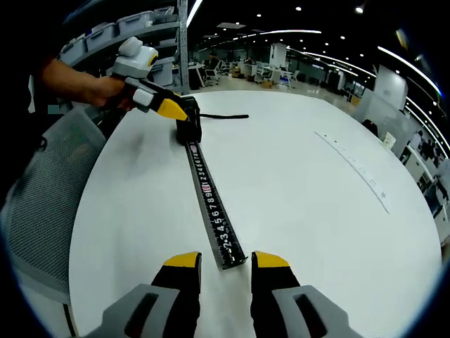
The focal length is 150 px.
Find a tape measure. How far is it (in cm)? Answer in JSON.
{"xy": [227, 250], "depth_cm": 13.4}
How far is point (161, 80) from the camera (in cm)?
90.0
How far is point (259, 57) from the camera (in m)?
4.070
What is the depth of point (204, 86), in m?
3.450
